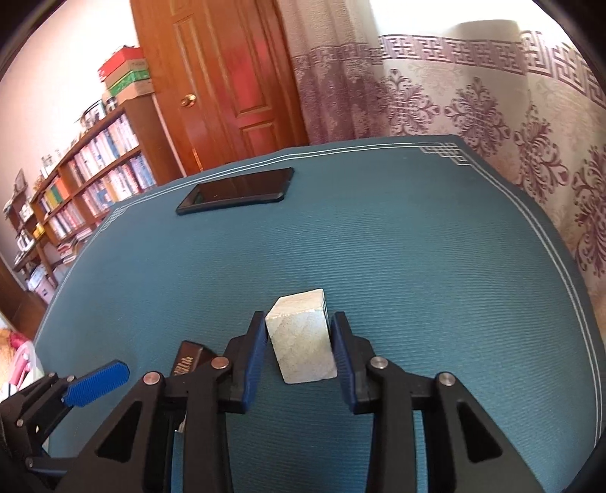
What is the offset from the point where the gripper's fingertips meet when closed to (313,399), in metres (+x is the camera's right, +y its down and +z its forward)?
(0.007, 0.038, -0.021)

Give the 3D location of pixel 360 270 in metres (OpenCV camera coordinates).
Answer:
(0.045, 0.008, 0.165)

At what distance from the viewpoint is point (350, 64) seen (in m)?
0.419

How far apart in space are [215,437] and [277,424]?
69 millimetres

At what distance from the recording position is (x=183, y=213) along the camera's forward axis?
0.297 m

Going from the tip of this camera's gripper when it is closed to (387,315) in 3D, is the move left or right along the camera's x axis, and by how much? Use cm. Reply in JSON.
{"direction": "right", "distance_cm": 5.4}

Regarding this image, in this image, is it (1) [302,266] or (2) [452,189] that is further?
(2) [452,189]

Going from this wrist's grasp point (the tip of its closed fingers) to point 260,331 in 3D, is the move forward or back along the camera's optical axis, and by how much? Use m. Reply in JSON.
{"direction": "back", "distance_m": 0.026}

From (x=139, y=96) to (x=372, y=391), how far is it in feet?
4.491

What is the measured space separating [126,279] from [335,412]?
0.268m

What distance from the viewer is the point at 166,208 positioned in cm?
33.3

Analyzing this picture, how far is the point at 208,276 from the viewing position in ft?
0.645

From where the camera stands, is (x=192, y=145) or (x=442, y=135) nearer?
(x=442, y=135)

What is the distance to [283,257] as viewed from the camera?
0.192 metres

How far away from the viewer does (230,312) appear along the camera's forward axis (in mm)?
163

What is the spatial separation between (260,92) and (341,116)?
656 millimetres

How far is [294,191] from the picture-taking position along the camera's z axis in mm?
266

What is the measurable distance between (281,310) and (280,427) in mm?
66

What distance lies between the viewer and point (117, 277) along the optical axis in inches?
9.29

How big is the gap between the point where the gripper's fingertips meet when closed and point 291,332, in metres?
0.015

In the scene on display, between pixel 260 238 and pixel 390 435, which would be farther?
pixel 260 238

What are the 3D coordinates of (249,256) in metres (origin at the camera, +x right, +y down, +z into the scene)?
(-0.043, -0.002, 0.201)

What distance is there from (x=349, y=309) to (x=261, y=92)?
117.0 cm

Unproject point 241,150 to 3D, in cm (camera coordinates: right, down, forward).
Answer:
(-30.5, -57.9, 112.2)

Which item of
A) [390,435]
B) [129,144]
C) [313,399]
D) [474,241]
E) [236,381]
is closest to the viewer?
[390,435]

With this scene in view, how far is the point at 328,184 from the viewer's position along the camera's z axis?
26.2cm

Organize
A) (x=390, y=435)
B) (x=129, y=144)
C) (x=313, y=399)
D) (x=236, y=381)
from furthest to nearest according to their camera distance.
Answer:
(x=129, y=144)
(x=313, y=399)
(x=236, y=381)
(x=390, y=435)
